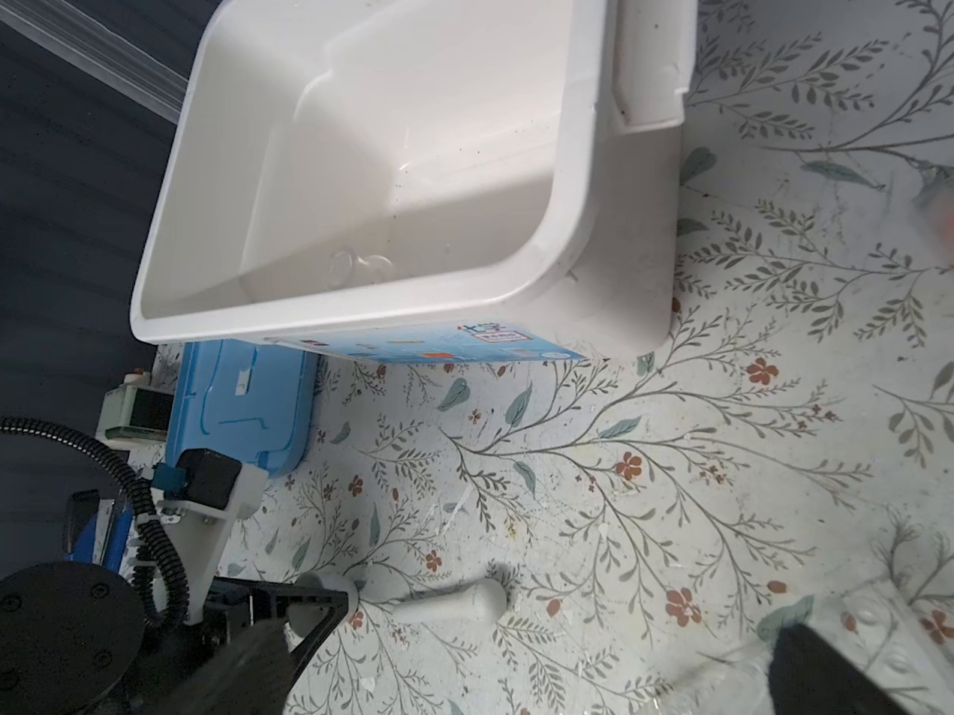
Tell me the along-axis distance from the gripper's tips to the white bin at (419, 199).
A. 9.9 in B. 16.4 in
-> B
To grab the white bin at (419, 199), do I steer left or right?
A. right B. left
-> B
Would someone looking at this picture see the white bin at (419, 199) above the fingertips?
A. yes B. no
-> A
